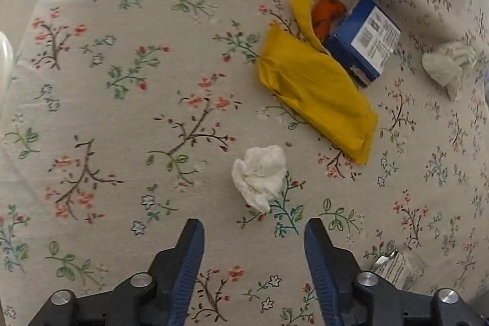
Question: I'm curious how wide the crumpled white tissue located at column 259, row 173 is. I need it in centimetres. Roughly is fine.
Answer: 4 centimetres

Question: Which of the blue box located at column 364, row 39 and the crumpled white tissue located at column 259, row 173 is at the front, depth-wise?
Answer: The crumpled white tissue

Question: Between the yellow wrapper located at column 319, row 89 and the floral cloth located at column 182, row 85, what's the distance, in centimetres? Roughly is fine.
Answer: 11 centimetres

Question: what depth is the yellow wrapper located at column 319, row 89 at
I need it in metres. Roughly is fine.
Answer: 0.22 metres

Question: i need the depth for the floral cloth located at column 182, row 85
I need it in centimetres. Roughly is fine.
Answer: 20 centimetres

